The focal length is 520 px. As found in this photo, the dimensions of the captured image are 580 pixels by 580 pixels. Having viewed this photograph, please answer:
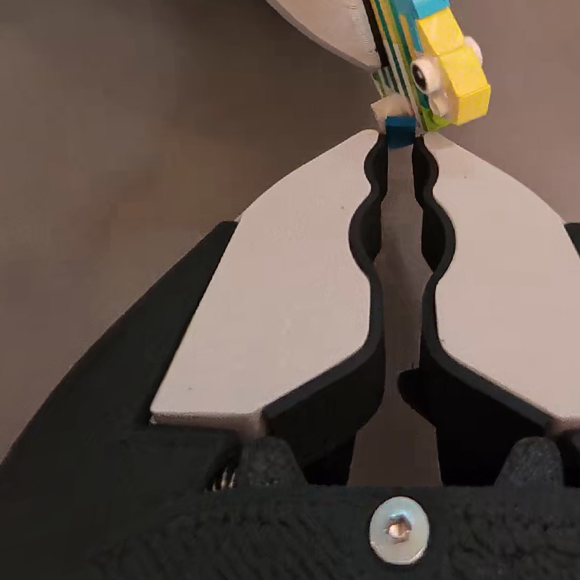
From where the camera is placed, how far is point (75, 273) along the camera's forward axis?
208 mm

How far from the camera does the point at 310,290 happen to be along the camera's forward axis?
3.33 inches

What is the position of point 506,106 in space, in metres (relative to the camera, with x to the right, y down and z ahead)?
(0.072, -0.060, 0.153)

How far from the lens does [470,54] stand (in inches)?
3.76

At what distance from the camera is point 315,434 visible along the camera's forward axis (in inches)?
3.03

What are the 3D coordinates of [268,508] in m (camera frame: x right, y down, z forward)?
(-0.001, 0.021, 0.059)

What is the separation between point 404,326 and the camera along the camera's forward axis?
163 millimetres

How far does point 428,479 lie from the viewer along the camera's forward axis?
15.9 cm

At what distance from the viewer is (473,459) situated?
0.505 ft

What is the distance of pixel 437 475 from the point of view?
0.158 m

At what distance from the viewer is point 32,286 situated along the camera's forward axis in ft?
0.702
